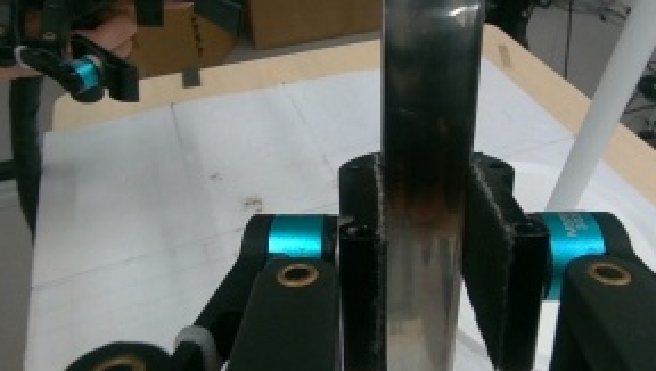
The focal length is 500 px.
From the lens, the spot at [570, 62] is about 1.970m away.
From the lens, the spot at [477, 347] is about 0.321m away.
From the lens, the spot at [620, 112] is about 0.283m away.
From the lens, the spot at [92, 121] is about 0.539m away.
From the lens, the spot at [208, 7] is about 0.334m away.
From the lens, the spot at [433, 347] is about 0.097m away.
